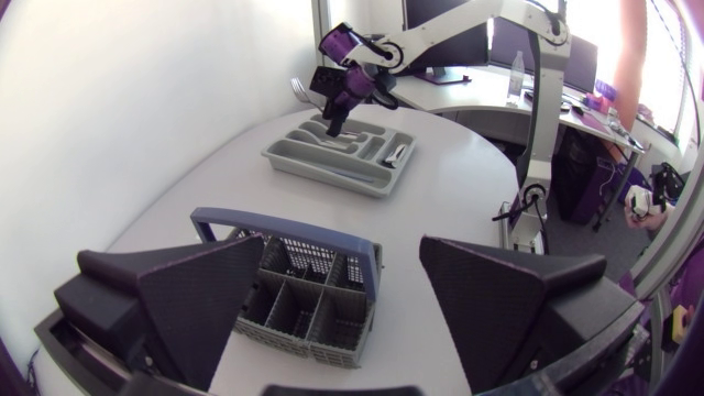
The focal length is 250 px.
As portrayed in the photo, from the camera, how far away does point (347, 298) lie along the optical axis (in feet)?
0.91

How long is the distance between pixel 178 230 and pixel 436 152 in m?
0.73

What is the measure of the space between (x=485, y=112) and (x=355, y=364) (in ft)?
7.28

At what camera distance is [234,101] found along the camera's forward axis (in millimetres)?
852

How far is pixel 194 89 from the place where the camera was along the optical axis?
2.201 ft

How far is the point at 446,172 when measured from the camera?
61.9 cm

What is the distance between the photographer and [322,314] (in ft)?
0.87

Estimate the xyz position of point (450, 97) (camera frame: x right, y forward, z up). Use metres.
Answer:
(0.531, 1.090, 0.401)

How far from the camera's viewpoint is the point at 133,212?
1.775 ft

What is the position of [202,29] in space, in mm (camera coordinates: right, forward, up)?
(-456, 618, 495)

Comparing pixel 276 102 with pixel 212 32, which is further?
pixel 276 102

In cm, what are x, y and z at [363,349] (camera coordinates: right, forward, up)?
(3.1, 29.7, -24.3)

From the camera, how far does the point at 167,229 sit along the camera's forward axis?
0.51 m

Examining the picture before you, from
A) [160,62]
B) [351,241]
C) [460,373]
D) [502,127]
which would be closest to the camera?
[351,241]

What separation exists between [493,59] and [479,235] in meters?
1.46

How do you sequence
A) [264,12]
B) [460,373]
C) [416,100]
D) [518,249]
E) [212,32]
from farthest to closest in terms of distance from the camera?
[416,100]
[264,12]
[212,32]
[518,249]
[460,373]

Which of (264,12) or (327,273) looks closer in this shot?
(327,273)

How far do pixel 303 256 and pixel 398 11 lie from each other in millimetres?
2148

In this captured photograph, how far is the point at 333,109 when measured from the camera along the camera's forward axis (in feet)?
1.48

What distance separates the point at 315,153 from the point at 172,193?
1.487 ft

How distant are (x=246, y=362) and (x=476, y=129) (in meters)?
2.31

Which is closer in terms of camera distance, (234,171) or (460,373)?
(460,373)

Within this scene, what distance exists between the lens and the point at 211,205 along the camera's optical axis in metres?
0.57
